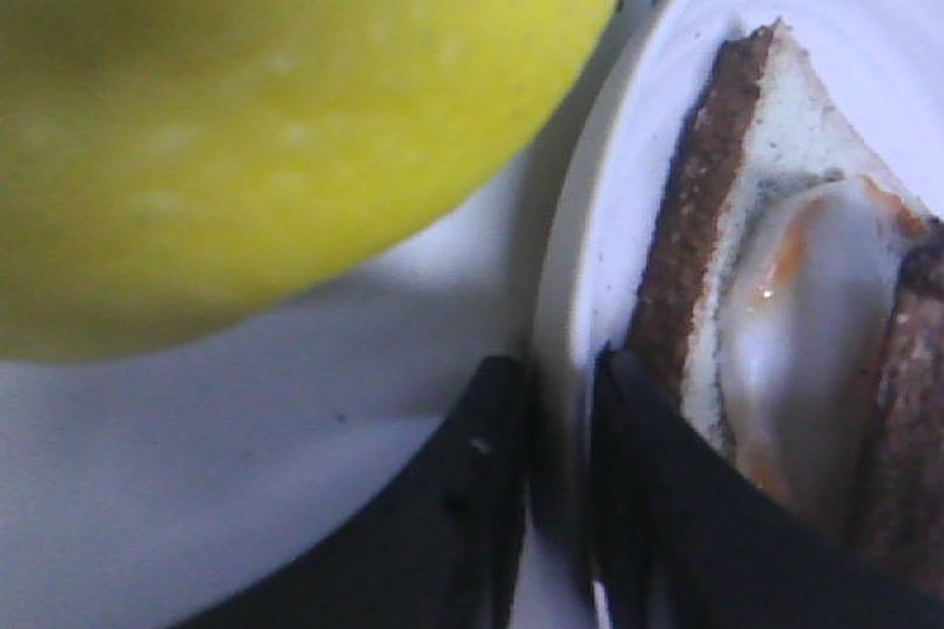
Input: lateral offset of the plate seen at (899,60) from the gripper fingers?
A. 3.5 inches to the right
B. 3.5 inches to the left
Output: A. 3.5 inches to the right
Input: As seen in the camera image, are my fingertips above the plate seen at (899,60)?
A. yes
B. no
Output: B. no
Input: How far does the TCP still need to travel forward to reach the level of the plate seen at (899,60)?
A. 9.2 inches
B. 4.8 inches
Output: B. 4.8 inches
